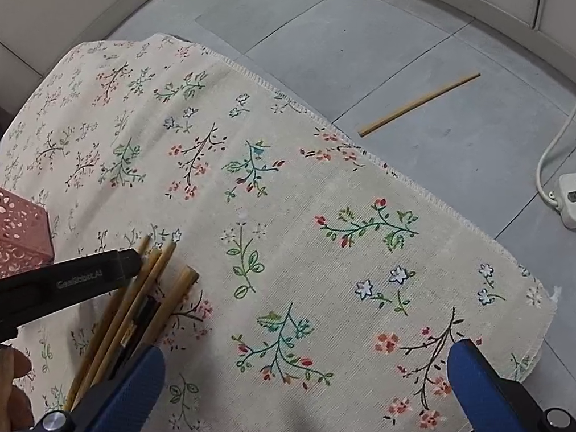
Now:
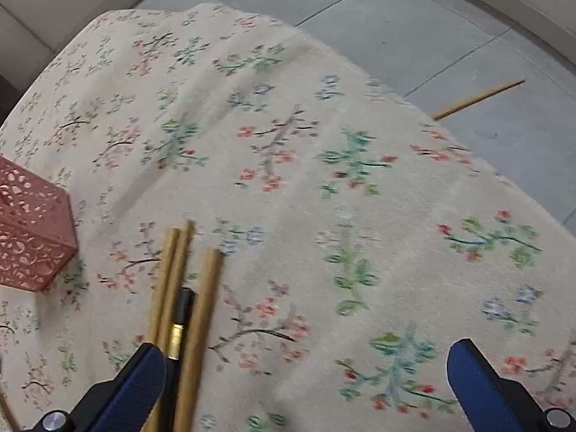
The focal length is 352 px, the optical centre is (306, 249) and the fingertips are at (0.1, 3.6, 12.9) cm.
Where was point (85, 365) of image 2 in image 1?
[58, 352]
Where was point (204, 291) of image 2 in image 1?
[139, 285]
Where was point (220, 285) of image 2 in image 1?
[151, 279]
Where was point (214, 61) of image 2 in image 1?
[155, 90]
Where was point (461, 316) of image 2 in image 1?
[334, 297]
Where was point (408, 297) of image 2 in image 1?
[288, 282]
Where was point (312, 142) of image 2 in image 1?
[221, 154]
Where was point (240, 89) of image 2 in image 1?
[172, 114]
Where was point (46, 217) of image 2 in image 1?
[27, 231]
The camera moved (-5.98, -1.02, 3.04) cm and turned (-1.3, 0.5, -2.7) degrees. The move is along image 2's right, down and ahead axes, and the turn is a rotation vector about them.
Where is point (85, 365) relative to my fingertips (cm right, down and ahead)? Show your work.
In image 1: (58, 352)
Lens distortion: too large to triangulate
Depth: about 20.3 cm
Right of the camera: about -15.7 cm
Down from the camera: about 8.2 cm
From the fingertips = (right, down, depth) - fingertips = (-15.7, 8.2, 20.3) - (0.1, 3.6, 12.9) = (-15.8, 4.6, 7.4) cm
Between the fingers? no
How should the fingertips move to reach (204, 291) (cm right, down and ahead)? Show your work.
In image 1: (139, 285)
Lens distortion: too large to triangulate
Depth: about 18.6 cm
Right of the camera: about -5.6 cm
Down from the camera: about 2.3 cm
From the fingertips = (right, down, depth) - fingertips = (-5.6, 2.3, 18.6) - (0.1, 3.6, 12.9) = (-5.7, -1.3, 5.7) cm
Between the fingers? no
